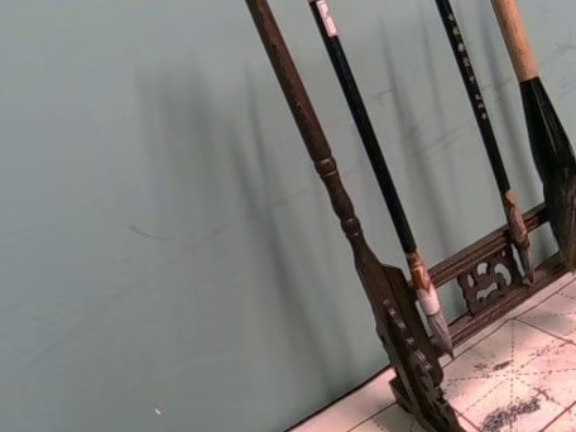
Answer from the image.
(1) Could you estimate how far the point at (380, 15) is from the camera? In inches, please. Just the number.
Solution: 14.9
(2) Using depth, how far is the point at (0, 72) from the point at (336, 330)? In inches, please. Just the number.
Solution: 11.9
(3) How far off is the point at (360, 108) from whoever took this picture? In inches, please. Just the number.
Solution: 11.5
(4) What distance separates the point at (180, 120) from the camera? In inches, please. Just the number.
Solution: 14.1
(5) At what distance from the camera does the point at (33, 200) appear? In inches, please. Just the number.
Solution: 13.5
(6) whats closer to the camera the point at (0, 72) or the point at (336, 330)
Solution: point at (0, 72)
